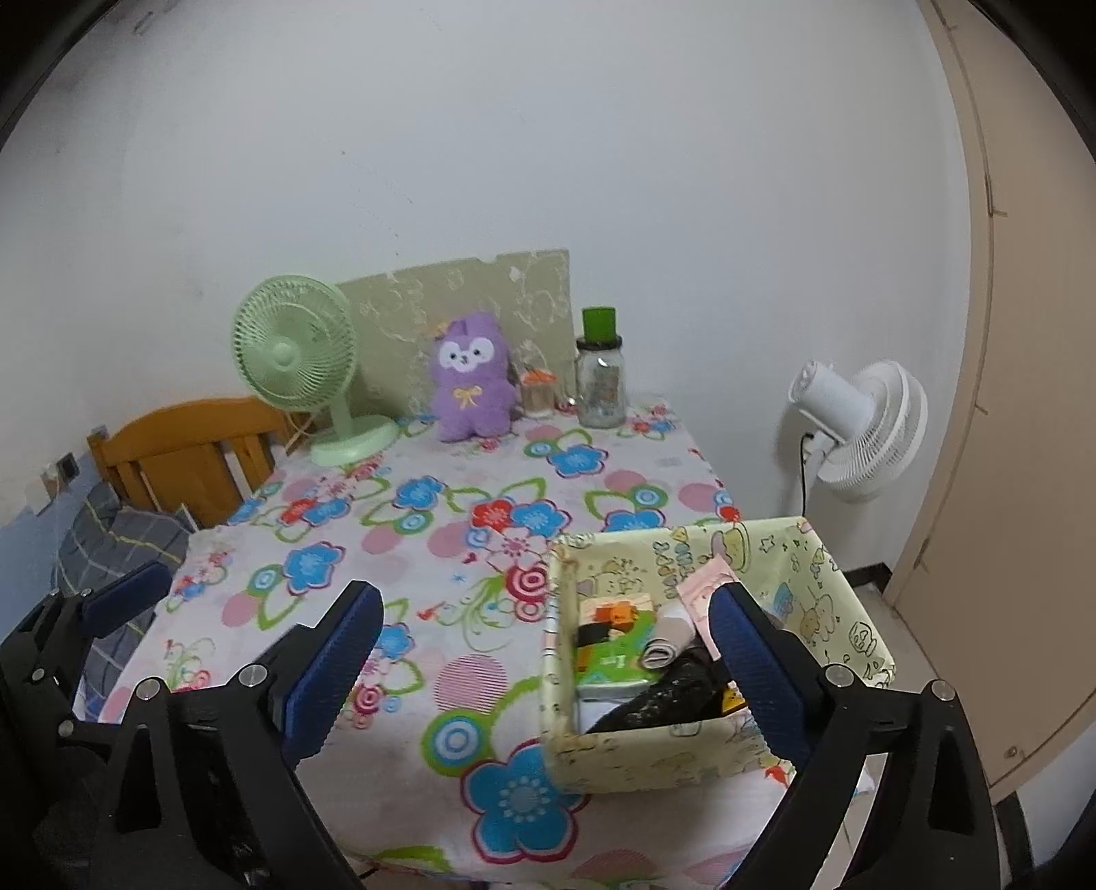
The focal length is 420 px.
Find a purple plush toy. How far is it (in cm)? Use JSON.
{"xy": [471, 385], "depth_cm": 64.0}
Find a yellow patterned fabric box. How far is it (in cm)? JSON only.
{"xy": [692, 757], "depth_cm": 15.6}
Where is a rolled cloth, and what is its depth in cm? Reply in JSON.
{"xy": [666, 651], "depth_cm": 21.2}
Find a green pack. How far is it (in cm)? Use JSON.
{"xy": [610, 668], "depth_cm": 24.0}
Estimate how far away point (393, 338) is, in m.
0.72
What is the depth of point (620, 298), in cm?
69.0
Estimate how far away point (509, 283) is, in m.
0.68
